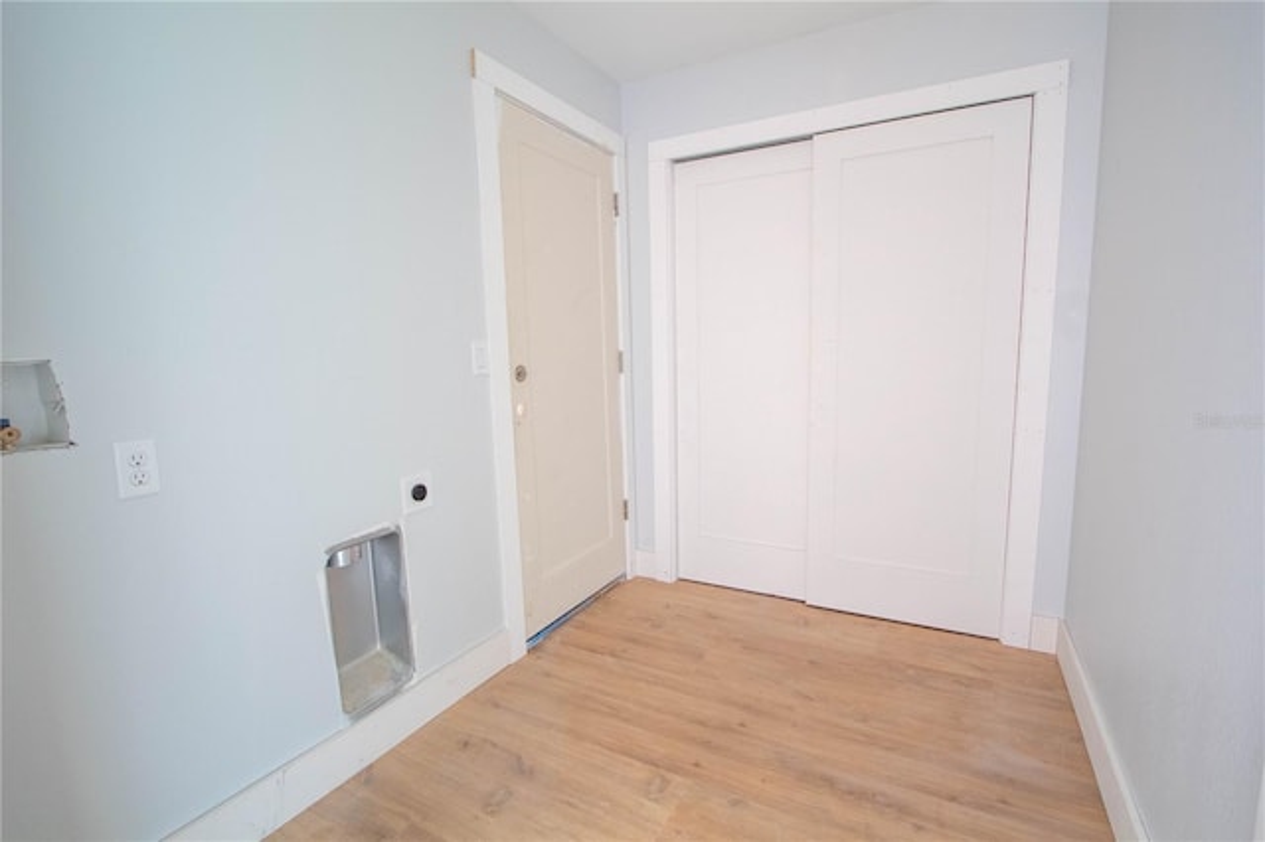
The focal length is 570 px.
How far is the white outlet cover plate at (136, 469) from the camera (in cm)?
116.1
